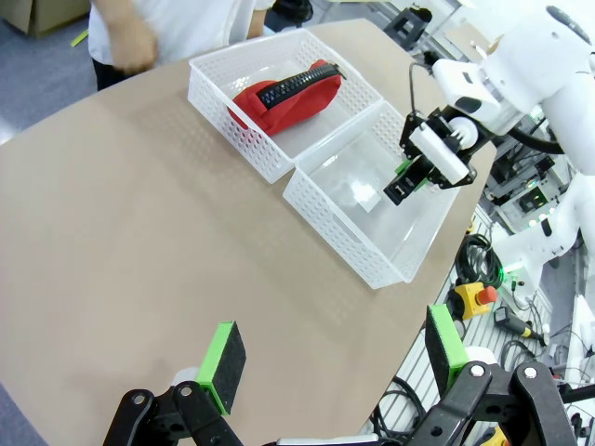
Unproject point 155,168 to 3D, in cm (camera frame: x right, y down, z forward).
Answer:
(-18.8, -7.8, 41.2)

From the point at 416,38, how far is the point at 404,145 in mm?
3209

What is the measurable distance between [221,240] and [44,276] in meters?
0.223

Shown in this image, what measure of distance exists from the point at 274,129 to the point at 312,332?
0.301 meters

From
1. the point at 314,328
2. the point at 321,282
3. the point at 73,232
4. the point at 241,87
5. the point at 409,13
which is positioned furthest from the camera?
the point at 409,13

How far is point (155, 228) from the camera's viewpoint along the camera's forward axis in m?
0.381

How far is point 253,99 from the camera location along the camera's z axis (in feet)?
1.395

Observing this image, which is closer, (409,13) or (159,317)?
(159,317)

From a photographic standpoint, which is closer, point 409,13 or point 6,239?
point 6,239

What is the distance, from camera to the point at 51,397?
24.7cm

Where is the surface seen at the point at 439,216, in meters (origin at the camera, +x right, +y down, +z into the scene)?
(0.230, -0.019, 0.521)

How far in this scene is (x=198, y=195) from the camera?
42.4 cm

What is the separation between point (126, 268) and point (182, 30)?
483 mm

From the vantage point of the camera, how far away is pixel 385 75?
787mm

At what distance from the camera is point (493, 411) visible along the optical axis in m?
0.083

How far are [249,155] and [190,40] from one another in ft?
1.088

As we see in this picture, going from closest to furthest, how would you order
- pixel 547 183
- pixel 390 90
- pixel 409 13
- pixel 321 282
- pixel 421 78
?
pixel 321 282
pixel 390 90
pixel 421 78
pixel 547 183
pixel 409 13

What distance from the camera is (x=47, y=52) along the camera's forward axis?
138.1 centimetres

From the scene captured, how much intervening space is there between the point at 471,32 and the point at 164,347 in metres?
3.146

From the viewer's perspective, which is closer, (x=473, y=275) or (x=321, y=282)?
(x=321, y=282)

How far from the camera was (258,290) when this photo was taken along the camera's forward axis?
405 millimetres

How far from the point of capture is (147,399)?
89 mm

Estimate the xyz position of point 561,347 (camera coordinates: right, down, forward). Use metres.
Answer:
(0.881, 0.398, 0.832)
